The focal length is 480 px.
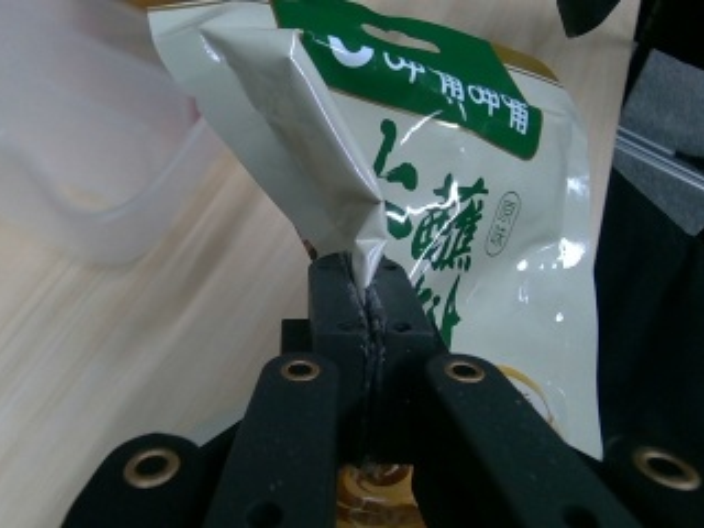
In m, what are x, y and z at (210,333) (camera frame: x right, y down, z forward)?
(-0.060, 0.029, 0.196)

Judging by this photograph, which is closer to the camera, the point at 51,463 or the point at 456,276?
the point at 456,276

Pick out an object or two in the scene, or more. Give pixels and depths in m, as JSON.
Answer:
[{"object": "bin", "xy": [53, 166], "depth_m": 0.212}]

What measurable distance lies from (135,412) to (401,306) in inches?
5.32

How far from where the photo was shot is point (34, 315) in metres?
0.181

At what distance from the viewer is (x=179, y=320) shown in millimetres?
196

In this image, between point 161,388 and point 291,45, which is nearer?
point 291,45

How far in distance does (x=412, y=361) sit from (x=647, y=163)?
5.089 ft

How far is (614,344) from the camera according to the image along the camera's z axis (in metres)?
0.315

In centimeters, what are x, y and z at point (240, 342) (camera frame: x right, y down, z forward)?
(-4.7, 3.3, 19.8)

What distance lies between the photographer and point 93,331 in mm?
185

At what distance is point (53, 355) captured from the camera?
17.7 centimetres

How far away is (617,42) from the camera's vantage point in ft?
1.212

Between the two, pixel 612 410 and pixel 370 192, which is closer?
pixel 370 192

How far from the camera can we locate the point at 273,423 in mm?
60

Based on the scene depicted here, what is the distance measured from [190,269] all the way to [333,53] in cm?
14.0

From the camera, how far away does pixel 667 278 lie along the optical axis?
1.159 feet

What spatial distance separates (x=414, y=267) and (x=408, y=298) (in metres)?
0.025
